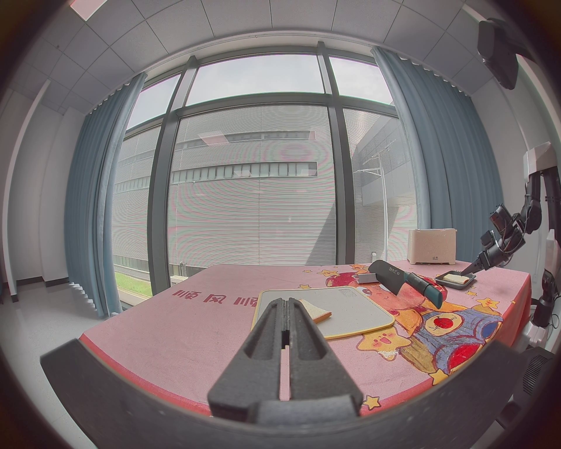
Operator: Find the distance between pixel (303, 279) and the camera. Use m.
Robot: Around 0.496m
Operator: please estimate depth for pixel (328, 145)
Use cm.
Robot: Around 106.1cm
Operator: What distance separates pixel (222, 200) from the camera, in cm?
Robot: Around 110.2cm
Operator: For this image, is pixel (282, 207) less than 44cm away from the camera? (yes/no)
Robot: No
